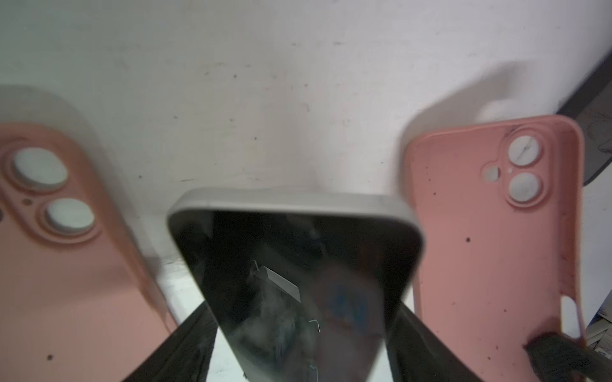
- Am I, at my fingertips, closer than 0.064 m to the pink silicone case at 498,271? Answer yes or no.
- No
